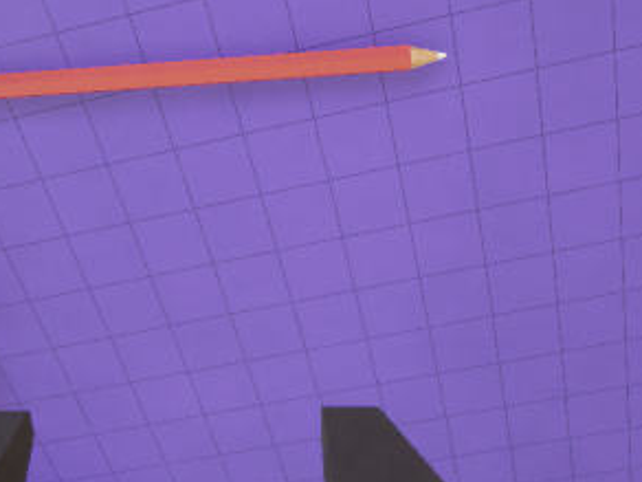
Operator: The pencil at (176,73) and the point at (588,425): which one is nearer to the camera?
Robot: The pencil at (176,73) is nearer.
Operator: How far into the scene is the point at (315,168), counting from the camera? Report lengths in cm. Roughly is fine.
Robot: The camera is 23 centimetres from the point at (315,168).
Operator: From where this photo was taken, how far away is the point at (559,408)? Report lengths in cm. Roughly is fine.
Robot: The camera is 29 centimetres from the point at (559,408).
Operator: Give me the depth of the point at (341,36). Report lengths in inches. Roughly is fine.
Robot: 8 inches, roughly.
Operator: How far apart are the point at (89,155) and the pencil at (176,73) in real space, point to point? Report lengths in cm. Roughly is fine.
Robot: Straight line: 4 centimetres.
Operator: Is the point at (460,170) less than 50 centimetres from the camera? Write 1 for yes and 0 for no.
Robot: 1
